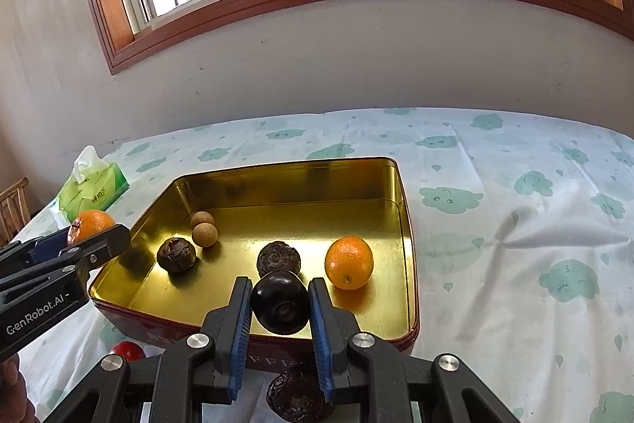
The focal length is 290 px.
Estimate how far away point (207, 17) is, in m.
0.56
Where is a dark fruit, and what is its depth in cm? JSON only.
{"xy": [278, 301], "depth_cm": 10.9}
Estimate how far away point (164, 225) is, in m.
0.29
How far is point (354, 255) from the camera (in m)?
0.19
